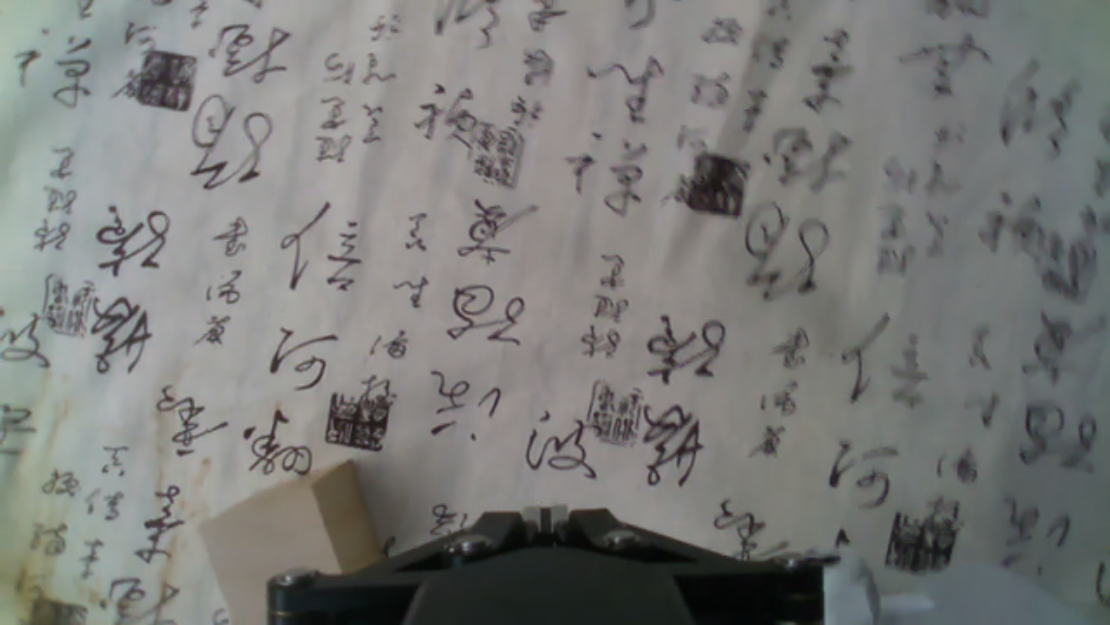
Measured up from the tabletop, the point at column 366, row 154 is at 0 centimeters.
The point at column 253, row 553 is 6 centimeters above the tabletop.
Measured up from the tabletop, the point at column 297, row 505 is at 6 centimeters.
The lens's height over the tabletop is 41 centimeters.
